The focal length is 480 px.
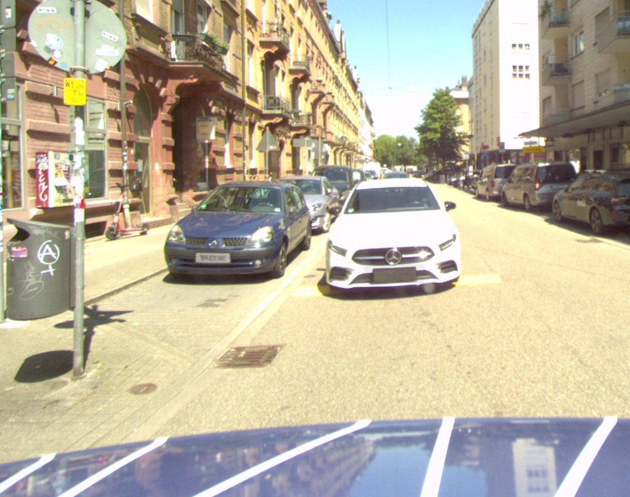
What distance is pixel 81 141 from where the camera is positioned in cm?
1134

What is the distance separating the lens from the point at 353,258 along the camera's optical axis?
19.5ft

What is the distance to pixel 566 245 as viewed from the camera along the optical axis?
9605 millimetres

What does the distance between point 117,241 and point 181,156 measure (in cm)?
521

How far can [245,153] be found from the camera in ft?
69.3

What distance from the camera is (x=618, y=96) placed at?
610 inches

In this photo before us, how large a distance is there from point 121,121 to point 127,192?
1.69m

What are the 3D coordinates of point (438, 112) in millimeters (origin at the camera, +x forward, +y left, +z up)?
(61852, -16666, 18343)

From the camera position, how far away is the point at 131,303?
733cm

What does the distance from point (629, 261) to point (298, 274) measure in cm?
589

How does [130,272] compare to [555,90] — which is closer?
[130,272]

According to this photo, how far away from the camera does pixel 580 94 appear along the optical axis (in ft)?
71.2

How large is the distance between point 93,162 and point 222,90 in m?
5.33

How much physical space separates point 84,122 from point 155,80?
8.76 feet

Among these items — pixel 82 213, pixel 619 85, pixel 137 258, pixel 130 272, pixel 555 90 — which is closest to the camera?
pixel 130 272

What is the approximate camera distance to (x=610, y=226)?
9.51m

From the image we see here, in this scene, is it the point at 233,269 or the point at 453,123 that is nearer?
the point at 233,269

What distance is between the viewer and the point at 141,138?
14.7 m

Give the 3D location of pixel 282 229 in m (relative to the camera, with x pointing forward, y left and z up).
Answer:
(7.72, 0.40, 0.32)

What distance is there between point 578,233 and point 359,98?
212ft

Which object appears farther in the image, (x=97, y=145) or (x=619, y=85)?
(x=619, y=85)

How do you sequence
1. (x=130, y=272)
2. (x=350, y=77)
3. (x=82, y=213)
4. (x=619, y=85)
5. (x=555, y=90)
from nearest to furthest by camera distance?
(x=130, y=272), (x=82, y=213), (x=619, y=85), (x=555, y=90), (x=350, y=77)

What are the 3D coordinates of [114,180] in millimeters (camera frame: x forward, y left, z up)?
(12497, 4295, 1641)
